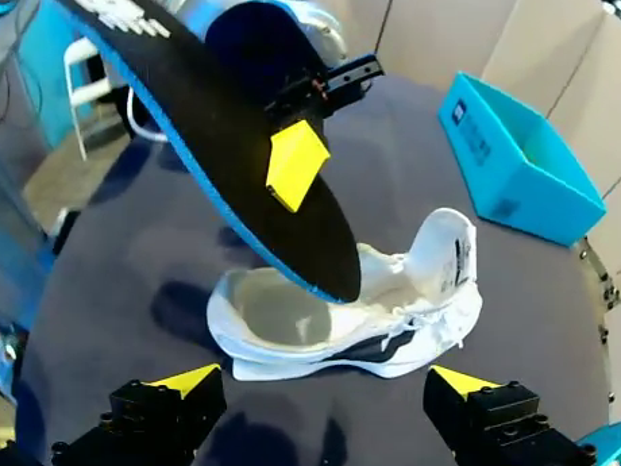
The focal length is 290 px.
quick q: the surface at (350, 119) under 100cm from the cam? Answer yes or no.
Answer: yes
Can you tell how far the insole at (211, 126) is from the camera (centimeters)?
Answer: 10.2cm
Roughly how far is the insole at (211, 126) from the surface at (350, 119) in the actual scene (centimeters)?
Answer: 50.3cm
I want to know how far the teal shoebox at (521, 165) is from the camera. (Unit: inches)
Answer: 13.0in
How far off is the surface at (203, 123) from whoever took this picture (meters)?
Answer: 0.098m
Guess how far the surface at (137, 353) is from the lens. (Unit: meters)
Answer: 0.242m
